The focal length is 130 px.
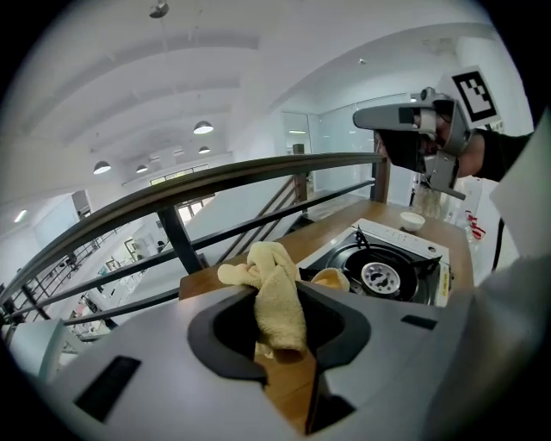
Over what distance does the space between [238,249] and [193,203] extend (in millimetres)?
6176

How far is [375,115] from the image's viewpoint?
0.360ft

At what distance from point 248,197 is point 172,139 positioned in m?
5.05

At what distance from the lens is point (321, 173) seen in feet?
12.49

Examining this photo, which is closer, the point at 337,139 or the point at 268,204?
the point at 268,204

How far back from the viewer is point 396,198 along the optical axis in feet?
7.48

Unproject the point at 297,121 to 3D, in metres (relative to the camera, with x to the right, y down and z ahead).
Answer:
(0.575, -2.700, 3.027)

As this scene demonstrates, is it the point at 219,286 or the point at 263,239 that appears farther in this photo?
the point at 263,239

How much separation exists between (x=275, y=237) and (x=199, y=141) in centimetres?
545.0

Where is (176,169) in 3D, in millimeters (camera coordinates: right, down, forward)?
(-4284, -2160, 4539)

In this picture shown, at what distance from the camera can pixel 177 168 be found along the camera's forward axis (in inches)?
180.10

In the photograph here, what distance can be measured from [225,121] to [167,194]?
19.190 feet

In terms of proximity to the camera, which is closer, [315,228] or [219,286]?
[219,286]

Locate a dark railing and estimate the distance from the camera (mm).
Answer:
(215,179), 376 mm

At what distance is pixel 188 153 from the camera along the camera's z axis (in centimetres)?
458.6

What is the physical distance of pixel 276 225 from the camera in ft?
7.47

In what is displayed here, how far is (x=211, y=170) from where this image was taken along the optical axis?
0.37 m

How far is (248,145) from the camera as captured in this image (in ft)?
12.96
